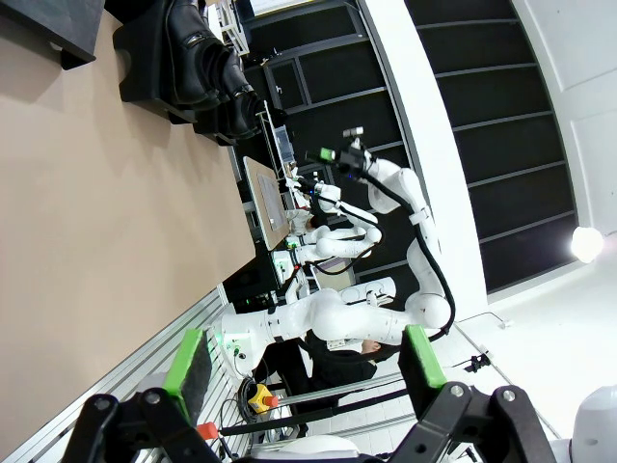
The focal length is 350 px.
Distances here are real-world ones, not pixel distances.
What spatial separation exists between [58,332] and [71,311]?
3.5cm

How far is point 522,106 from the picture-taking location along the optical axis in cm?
472.6

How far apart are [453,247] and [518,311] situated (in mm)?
1415

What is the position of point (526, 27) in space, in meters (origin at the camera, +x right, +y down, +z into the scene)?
(3.926, -3.747, 4.529)

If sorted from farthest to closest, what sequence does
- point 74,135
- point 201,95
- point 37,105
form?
point 201,95
point 74,135
point 37,105

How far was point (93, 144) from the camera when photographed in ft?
1.40

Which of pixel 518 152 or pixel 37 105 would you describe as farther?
pixel 518 152

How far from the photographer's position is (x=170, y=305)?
0.55m

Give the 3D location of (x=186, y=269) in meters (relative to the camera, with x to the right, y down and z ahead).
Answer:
(-0.237, 0.064, 0.654)

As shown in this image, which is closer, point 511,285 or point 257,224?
point 257,224

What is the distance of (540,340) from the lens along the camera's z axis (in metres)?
3.54

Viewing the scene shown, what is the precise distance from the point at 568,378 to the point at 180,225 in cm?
386.1

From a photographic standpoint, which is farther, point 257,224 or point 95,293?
point 257,224

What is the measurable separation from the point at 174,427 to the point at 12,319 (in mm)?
252

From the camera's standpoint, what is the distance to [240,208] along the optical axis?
1215mm

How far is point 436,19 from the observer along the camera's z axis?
4.56m

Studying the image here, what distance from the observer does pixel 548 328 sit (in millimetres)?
3678

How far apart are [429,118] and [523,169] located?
74.55 inches

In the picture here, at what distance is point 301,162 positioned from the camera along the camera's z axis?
5210mm

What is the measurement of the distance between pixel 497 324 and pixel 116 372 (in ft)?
16.38

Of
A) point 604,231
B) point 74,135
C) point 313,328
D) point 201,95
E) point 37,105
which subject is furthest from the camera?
point 604,231

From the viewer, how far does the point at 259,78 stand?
5.21m

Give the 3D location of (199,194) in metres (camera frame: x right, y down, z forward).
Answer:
(-0.268, -0.106, 0.832)
